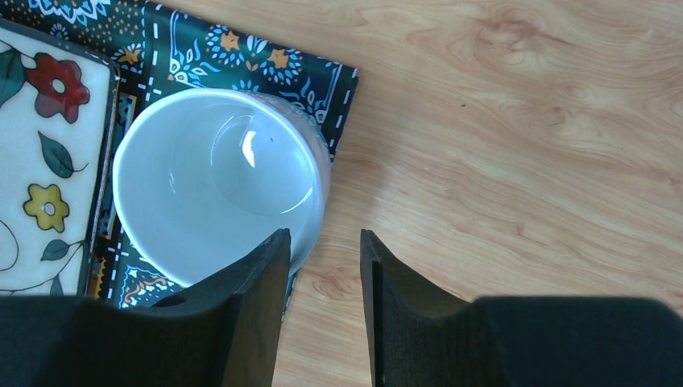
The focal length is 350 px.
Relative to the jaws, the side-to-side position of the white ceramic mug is 6.5cm left.
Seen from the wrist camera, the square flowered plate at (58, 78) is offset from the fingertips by 16.0cm left.
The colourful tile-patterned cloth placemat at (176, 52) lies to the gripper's left.
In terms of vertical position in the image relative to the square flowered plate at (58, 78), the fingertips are further down.
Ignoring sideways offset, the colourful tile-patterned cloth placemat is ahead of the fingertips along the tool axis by 11.6cm.
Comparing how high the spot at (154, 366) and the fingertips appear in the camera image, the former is lower.
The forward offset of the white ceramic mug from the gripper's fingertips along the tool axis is 6.9cm.
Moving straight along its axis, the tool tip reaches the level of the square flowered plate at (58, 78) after 10.0cm.
